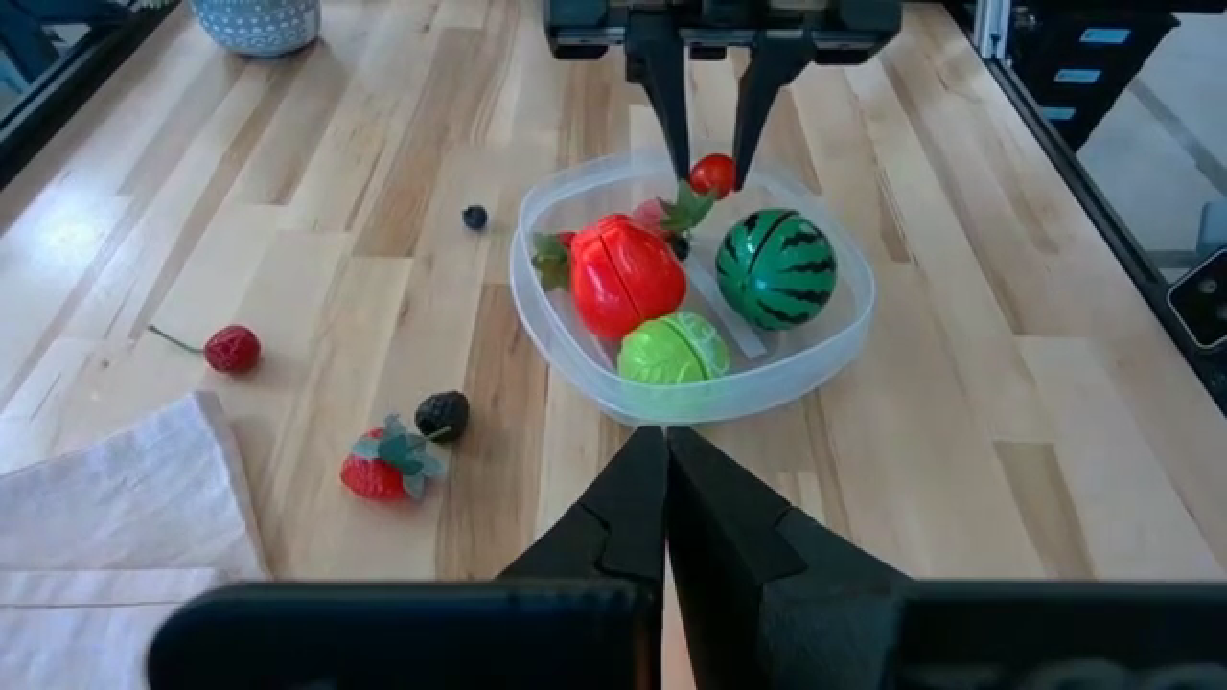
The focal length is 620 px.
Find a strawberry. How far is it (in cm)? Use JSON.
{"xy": [384, 466], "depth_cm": 27.4}
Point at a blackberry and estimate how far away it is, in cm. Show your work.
Pixel: (441, 414)
Endpoints: (415, 417), (468, 417)
Apparent size = 468 - 415 = 53 px
True size: about 2.6 cm
Depth = focal length * true size / apparent size = 620 * 2.6 / 53 = 30.4 cm
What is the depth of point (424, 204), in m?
0.409
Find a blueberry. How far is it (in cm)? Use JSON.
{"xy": [472, 217], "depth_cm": 39.4}
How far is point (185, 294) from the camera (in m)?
0.353
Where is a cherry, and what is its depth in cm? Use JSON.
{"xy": [232, 345], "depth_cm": 31.3}
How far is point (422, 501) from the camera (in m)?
0.284
